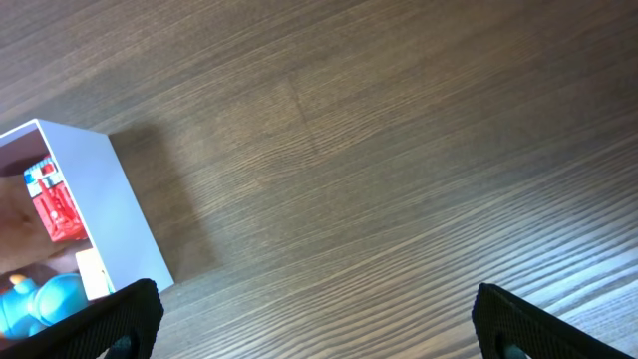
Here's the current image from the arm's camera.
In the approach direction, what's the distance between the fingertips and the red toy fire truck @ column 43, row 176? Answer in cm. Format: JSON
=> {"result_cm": 20.0}
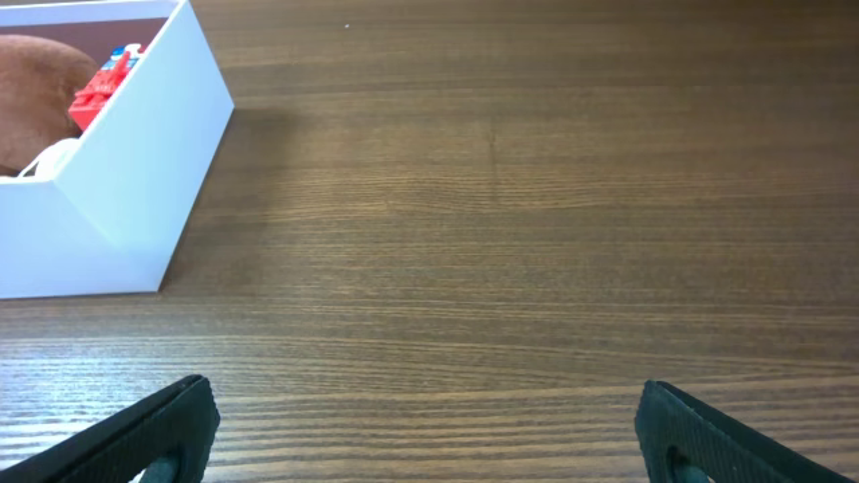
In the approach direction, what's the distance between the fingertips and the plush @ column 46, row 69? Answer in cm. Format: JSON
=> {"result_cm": 22.6}
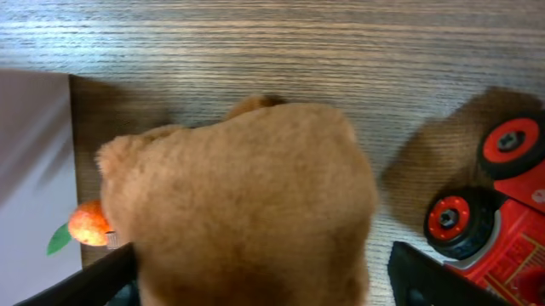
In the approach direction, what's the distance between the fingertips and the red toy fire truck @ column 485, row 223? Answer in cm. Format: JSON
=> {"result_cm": 2.0}
